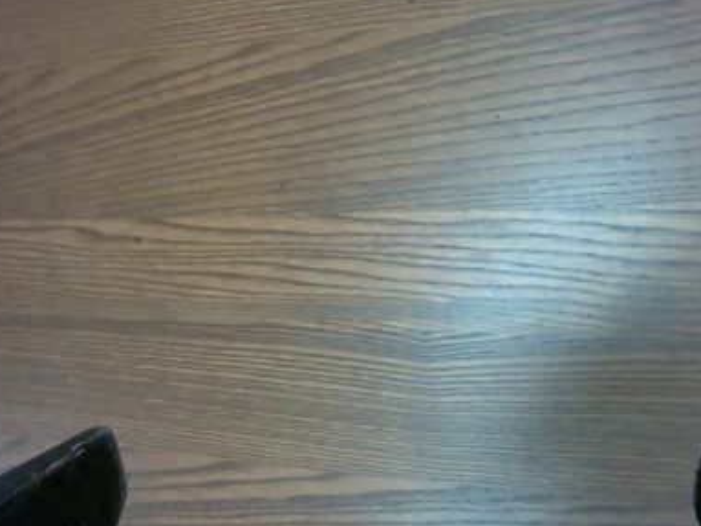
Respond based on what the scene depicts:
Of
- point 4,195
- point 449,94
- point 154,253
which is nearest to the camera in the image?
point 449,94

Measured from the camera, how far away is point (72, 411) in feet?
1.512

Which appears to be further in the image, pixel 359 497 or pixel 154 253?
pixel 154 253

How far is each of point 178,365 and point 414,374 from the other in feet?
0.559

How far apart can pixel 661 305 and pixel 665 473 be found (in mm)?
91

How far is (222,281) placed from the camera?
416 millimetres

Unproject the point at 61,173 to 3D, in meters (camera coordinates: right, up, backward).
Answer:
(-0.220, 0.069, -0.473)

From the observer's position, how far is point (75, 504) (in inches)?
3.45

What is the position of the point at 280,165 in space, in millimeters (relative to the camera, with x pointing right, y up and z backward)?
(-46, 65, -402)

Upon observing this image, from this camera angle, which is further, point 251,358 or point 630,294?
point 251,358

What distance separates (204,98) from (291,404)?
0.724 feet

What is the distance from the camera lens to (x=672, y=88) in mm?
312

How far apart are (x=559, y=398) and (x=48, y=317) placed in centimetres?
37.5

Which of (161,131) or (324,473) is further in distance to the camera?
(161,131)

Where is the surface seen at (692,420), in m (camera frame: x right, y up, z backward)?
(0.183, -0.085, -0.304)

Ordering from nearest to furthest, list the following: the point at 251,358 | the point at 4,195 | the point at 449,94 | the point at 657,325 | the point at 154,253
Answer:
1. the point at 657,325
2. the point at 449,94
3. the point at 251,358
4. the point at 154,253
5. the point at 4,195

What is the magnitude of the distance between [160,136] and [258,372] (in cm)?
18.5

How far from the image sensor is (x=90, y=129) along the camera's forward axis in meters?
0.464

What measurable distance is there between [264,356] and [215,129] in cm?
16.1

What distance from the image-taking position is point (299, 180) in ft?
1.302

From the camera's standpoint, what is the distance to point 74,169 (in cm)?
46.8

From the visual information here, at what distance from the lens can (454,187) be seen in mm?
357

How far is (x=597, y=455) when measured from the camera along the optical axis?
32.1 cm
